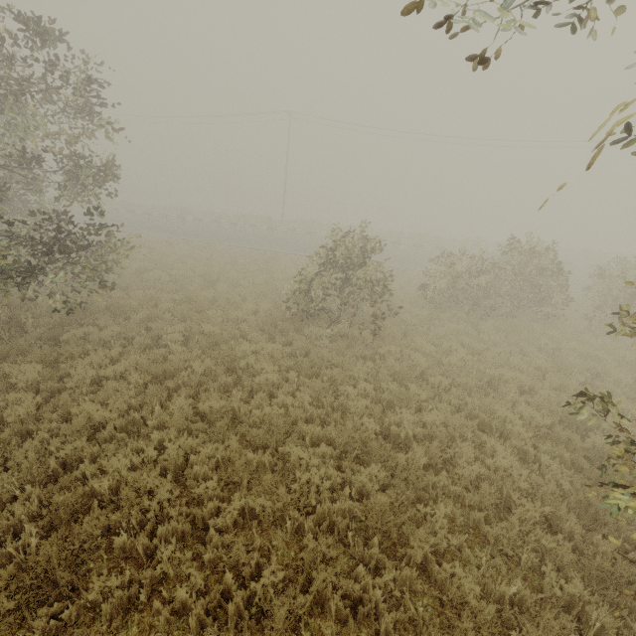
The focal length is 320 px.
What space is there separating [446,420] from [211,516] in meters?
4.95

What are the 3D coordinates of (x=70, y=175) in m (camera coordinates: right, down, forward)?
(-6.89, -3.96, 8.84)

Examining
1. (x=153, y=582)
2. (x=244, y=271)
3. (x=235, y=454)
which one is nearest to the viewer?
(x=153, y=582)

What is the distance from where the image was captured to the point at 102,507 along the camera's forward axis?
15.9ft

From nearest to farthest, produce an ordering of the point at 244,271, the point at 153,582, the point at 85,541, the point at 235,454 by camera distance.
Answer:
the point at 153,582
the point at 85,541
the point at 235,454
the point at 244,271

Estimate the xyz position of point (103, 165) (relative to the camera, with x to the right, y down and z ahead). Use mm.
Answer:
(-6387, -4550, 9484)

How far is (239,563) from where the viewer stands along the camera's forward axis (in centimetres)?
412

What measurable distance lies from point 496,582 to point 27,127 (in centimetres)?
1290

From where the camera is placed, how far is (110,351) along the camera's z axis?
8.46 m

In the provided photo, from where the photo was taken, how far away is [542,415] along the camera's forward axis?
737cm

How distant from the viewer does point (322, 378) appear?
8.56m

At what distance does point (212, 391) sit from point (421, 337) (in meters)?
7.55

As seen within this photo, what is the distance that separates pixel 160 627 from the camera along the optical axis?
361 cm

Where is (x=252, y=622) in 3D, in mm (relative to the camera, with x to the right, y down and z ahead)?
(-755, 3532, 3688)

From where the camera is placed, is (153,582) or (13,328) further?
(13,328)

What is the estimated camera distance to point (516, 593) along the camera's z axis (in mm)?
4152

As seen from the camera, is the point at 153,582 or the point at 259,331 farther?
the point at 259,331

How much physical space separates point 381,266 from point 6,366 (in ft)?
35.2

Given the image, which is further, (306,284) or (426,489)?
(306,284)

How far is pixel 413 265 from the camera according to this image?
23.1 m

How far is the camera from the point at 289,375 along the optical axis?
27.0 feet

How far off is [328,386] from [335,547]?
371 cm
